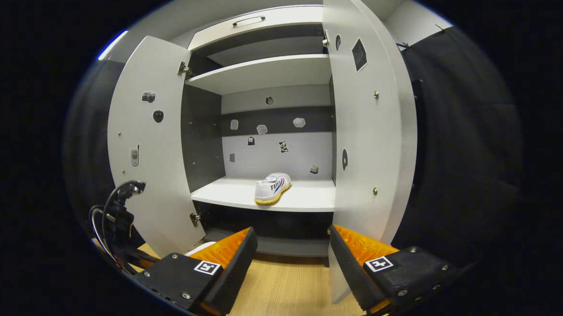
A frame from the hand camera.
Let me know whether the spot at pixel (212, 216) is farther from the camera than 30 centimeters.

yes

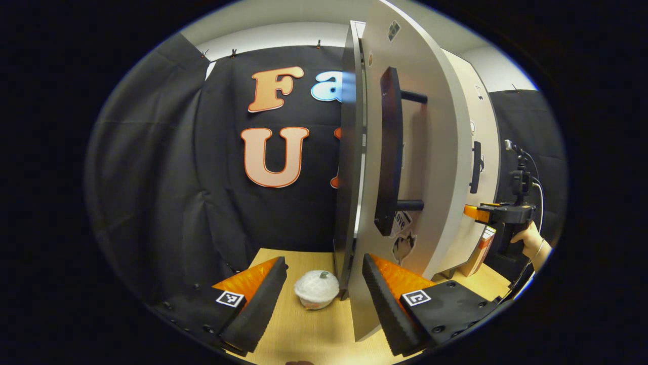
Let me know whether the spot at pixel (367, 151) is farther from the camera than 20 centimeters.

yes

